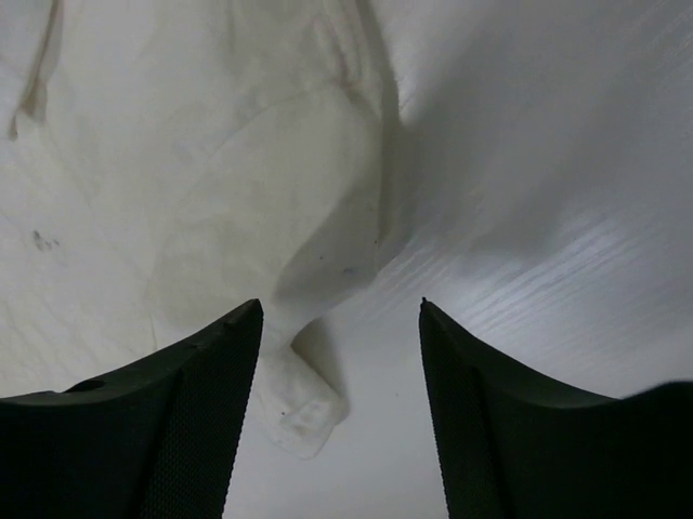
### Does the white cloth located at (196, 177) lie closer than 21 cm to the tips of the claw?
yes

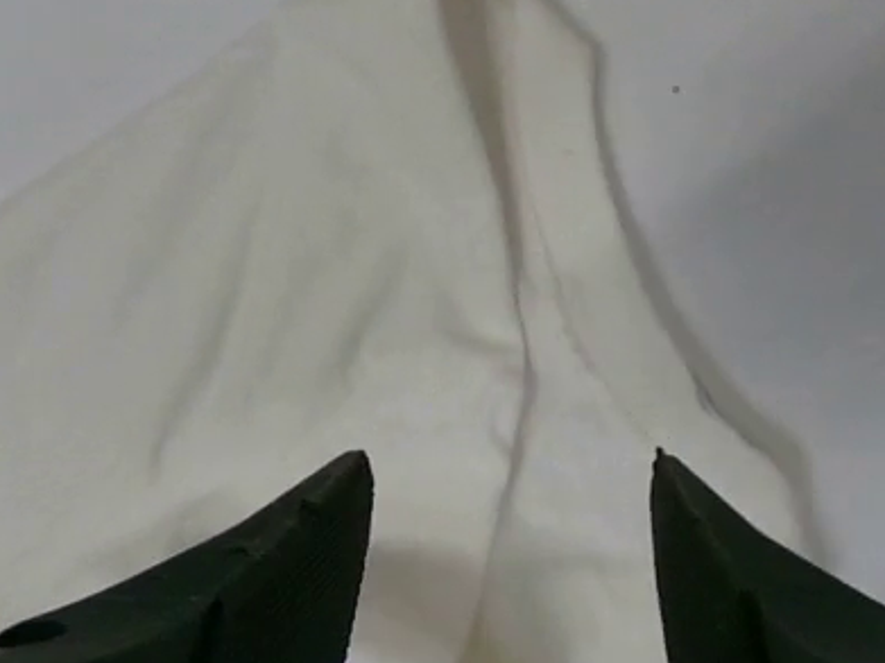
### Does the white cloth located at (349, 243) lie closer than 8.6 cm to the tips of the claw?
no

